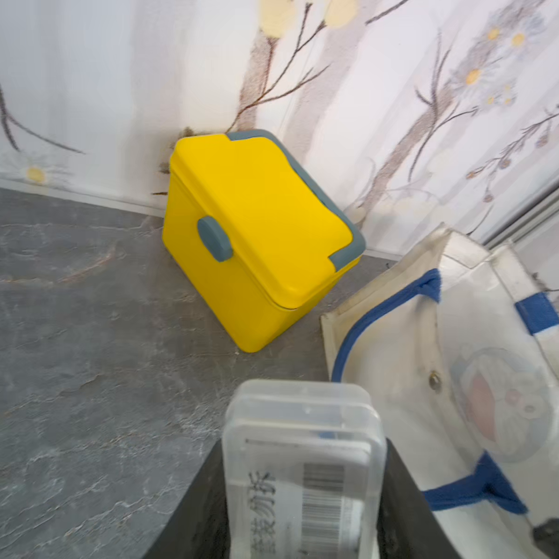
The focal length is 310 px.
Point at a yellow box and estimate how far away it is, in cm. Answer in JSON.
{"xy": [262, 241], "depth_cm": 30.5}
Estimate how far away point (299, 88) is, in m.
0.410
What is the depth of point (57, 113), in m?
0.364
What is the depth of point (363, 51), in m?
0.390
